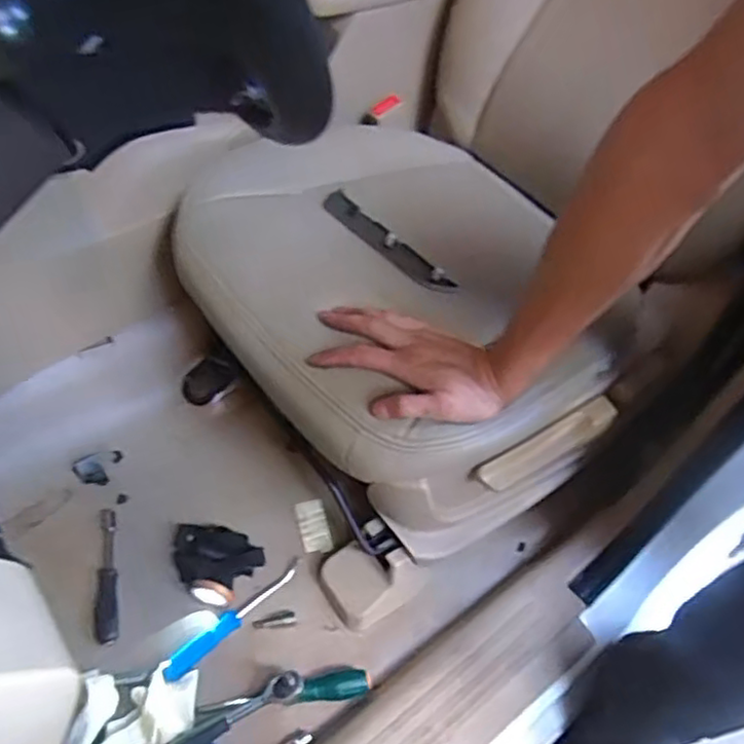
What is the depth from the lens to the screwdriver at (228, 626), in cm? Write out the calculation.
Edge pixels: (163, 677), (296, 570)
True size across the view ~ 20.0 cm
Apparent size = sqrt((296 - 163)**2 + (677 - 570)**2) = 171 px
Focal length ~ 670 px
Distance from the camera = focal length * true size / apparent size = 670 * 20.0 / 171 = 78.4 cm
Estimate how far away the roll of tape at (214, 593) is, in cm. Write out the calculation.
Edge pixels: (191, 585), (231, 601)
True size across the view ~ 5.1 cm
Apparent size = sqrt((231 - 191)**2 + (601 - 585)**2) = 43 px
Distance from the camera = focal length * true size / apparent size = 670 * 5.1 / 43 = 79.5 cm
